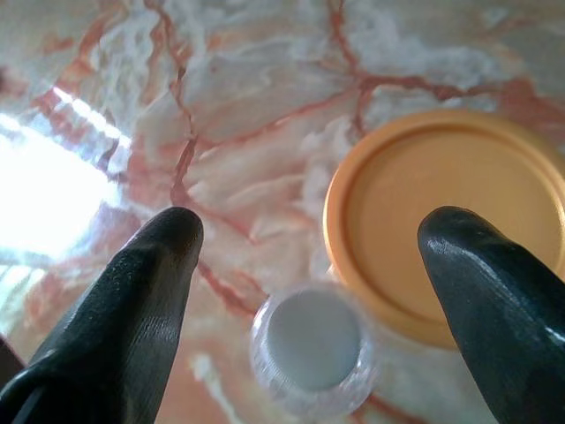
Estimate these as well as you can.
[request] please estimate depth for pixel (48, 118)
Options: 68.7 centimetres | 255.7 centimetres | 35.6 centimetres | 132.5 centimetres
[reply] 35.6 centimetres
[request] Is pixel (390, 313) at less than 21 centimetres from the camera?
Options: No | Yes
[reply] Yes
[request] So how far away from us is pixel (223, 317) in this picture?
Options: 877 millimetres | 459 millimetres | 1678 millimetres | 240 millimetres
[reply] 240 millimetres
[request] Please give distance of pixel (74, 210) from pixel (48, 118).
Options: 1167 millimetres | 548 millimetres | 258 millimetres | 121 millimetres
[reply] 121 millimetres
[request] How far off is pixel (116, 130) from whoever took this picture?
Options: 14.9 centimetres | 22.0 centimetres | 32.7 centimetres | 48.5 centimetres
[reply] 32.7 centimetres
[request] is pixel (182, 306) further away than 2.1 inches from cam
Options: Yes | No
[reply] Yes
